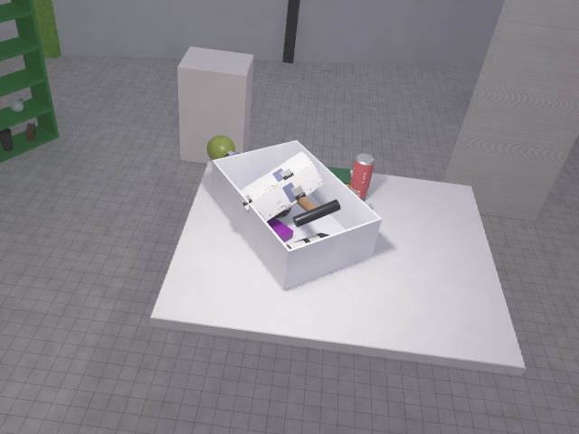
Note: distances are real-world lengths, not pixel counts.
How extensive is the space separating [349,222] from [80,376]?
1.086m

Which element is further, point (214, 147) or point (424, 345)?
point (214, 147)

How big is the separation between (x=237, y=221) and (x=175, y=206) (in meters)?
1.263

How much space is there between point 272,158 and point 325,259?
1.259 ft

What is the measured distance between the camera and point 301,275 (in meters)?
1.240

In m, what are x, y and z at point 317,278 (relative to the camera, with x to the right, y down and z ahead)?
(0.067, 0.144, 1.276)

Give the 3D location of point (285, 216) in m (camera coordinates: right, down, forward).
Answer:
(-0.010, -0.001, 1.395)

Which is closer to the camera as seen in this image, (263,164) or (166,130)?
(263,164)

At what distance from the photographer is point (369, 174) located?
1459 millimetres

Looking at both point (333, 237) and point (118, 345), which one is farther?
point (118, 345)

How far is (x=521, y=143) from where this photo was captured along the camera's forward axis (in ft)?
8.134

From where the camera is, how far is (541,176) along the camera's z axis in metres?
2.581

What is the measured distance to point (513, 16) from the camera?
7.006 ft

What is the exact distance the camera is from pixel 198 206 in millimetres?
1437

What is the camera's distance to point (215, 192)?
4.712 ft

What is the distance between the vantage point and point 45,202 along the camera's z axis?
8.148ft

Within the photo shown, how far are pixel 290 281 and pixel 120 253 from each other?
1269 millimetres

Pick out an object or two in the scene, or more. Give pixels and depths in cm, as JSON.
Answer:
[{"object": "hammer", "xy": [314, 211], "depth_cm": 123.5}]
